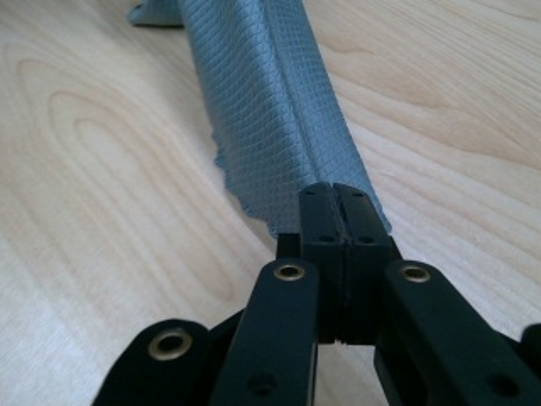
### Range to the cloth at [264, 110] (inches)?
3.9in

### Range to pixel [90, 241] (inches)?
5.3in

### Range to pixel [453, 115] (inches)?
6.4in

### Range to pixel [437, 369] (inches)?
2.0in

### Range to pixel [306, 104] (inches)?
3.9in

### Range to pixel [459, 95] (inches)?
6.7in

